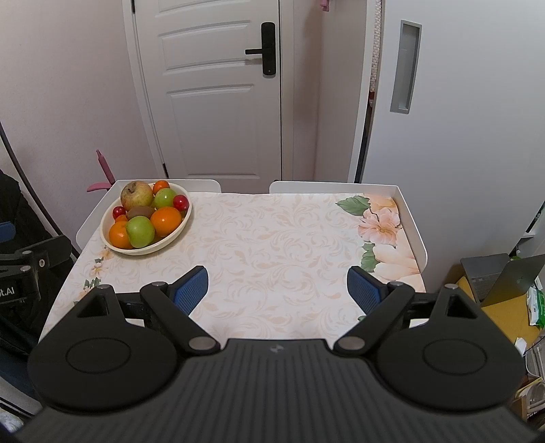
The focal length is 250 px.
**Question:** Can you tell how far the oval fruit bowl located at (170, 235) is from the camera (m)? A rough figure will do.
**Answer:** From the viewpoint of this photo, the oval fruit bowl located at (170, 235) is 0.38 metres away.

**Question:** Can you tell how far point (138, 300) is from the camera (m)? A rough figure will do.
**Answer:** From the viewpoint of this photo, point (138, 300) is 0.08 metres away.

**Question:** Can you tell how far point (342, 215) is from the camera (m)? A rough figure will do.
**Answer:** From the viewpoint of this photo, point (342, 215) is 0.45 metres away.

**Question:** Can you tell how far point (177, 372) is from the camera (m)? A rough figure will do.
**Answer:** From the viewpoint of this photo, point (177, 372) is 0.05 metres away.

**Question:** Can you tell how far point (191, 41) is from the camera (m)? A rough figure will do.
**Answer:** From the viewpoint of this photo, point (191, 41) is 0.94 metres away.

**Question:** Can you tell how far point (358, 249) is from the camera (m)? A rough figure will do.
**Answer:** From the viewpoint of this photo, point (358, 249) is 0.39 metres away.

